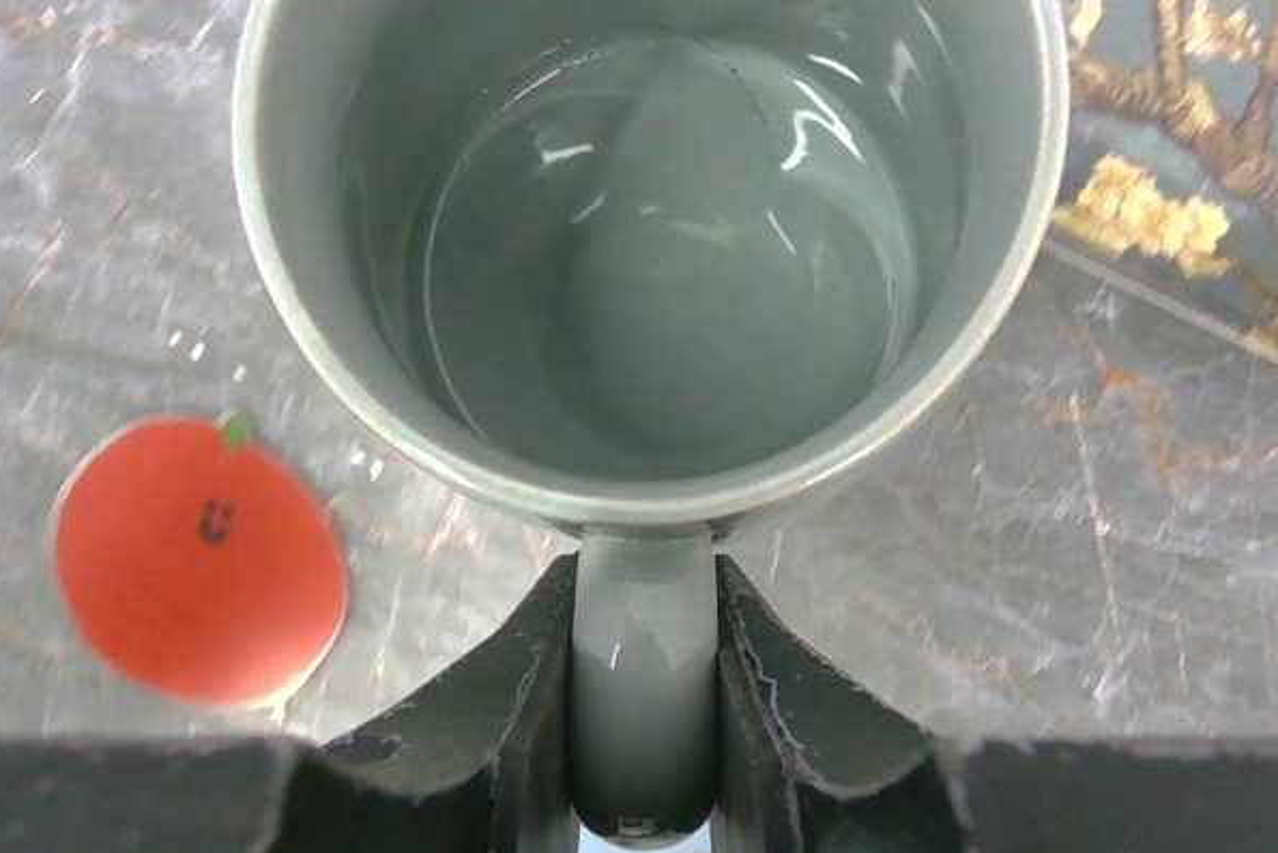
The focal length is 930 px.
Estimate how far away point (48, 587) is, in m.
0.264
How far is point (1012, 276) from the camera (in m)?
0.096
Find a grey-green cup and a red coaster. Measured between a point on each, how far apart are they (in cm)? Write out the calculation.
Grey-green cup: at (643, 271), depth ~ 15.4 cm
Red coaster: at (200, 555), depth ~ 26.0 cm
Difference across the image ~ 13.8 cm
Depth difference = 26.0 - 15.4 = 10.6 cm
Distance = sqrt(difference across the image**2 + depth difference**2) = sqrt(13.8**2 + 10.6**2) = 17.4 cm
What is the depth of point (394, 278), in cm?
13.3
